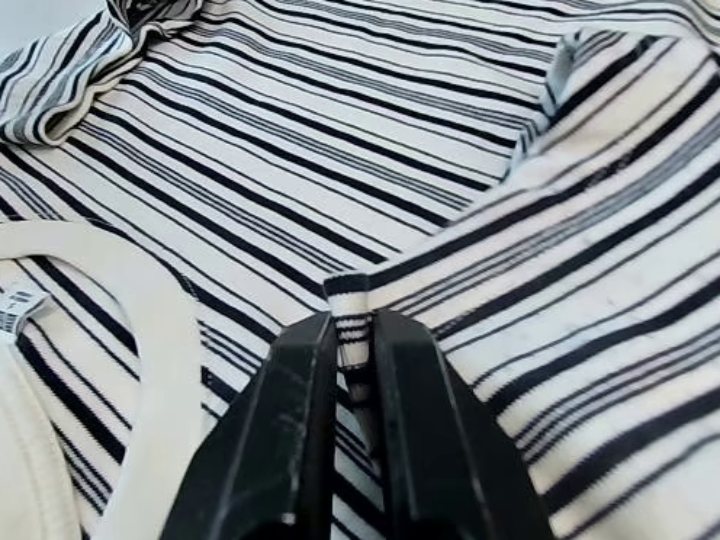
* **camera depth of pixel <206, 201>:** 0.161 m
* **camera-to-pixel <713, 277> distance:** 0.093 m
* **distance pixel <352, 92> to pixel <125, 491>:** 0.156 m
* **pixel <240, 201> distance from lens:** 0.158 m
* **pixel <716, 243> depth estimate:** 0.096 m
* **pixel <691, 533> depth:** 0.070 m
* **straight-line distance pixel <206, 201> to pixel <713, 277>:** 0.149 m
